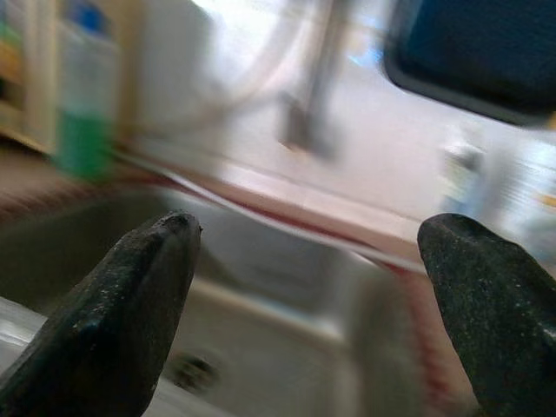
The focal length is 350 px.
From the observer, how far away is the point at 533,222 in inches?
16.17

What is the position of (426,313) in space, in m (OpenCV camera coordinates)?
(0.145, 0.107, 0.343)

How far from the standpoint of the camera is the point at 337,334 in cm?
47.7

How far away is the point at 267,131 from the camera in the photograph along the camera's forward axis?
53.7 centimetres

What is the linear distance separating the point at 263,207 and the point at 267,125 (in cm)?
12.5

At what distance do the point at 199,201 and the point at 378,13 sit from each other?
352mm

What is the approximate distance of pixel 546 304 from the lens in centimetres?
6.1

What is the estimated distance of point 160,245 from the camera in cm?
7.5

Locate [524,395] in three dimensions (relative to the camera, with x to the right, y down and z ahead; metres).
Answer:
(0.043, 0.033, 0.061)

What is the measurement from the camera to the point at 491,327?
0.071 m

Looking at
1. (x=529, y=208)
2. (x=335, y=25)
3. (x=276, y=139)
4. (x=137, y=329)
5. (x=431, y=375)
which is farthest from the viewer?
(x=276, y=139)

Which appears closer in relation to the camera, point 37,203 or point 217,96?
point 37,203

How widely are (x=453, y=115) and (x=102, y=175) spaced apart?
469 millimetres

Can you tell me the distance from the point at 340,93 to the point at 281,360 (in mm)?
370

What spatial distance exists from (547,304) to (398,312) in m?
0.330

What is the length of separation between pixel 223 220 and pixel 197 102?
196mm

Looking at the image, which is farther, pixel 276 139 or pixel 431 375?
pixel 276 139

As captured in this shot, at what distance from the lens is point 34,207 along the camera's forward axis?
1.144 ft

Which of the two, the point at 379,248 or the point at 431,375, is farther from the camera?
the point at 379,248

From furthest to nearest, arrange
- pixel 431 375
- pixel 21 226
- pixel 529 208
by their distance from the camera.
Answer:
pixel 529 208
pixel 21 226
pixel 431 375

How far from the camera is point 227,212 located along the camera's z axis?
1.620 ft

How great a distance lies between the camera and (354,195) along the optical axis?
53.2 centimetres

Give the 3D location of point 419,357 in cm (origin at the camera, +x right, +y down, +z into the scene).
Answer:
(11.3, 12.3, 27.9)
